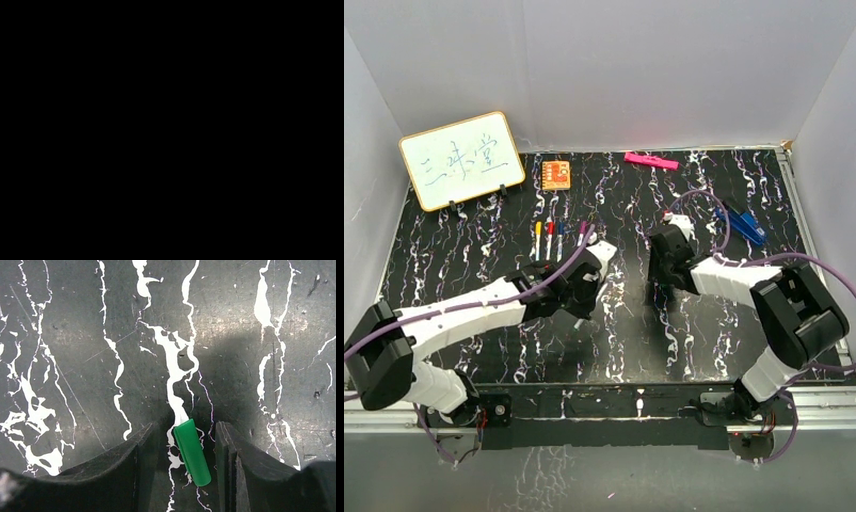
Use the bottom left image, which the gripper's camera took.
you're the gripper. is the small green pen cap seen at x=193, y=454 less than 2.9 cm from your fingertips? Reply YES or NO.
YES.
